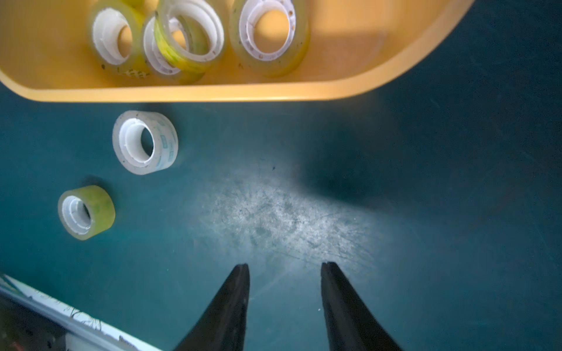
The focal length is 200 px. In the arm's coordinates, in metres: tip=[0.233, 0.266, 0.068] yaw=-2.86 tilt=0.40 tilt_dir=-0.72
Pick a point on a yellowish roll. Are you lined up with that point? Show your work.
Yellowish roll: at (192, 61)
Spot straight below the gripper: (297, 230)
Gap right in the image ≈ -0.068 m
Gap up in the image ≈ 0.111 m
Image right, in the arm's axes = (cos(yaw), sin(yaw)) = (cos(-2.86), sin(-2.86)) = (-0.961, -0.278)
Image up, in the arm's axes = (-sin(yaw), cos(yaw)) = (0.278, -0.961)
Move = gap right × image right + gap up × image up = -0.068 × (-0.961, -0.278) + 0.111 × (0.278, -0.961) = (0.096, -0.088) m
Target = tip + move = (0.233, 0.266) + (0.096, -0.088) = (0.329, 0.178) m
Length of the move = √(0.096² + (-0.088)²) = 0.130 m
Lined up (within 0.02 m)? 0.130 ≥ 0.02, so no
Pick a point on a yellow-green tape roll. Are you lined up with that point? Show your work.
Yellow-green tape roll: at (276, 63)
Spot straight below the gripper: (297, 230)
Gap right in the image ≈ -0.014 m
Gap up in the image ≈ 0.109 m
Image right, in the arm's axes = (cos(yaw), sin(yaw)) = (cos(-2.86), sin(-2.86)) = (-0.961, -0.278)
Image up, in the arm's axes = (-sin(yaw), cos(yaw)) = (0.278, -0.961)
Move = gap right × image right + gap up × image up = -0.014 × (-0.961, -0.278) + 0.109 × (0.278, -0.961) = (0.044, -0.101) m
Target = tip + move = (0.233, 0.266) + (0.044, -0.101) = (0.277, 0.165) m
Length of the move = √(0.044² + (-0.101)²) = 0.110 m
Lined up (within 0.02 m)? 0.110 ≥ 0.02, so no
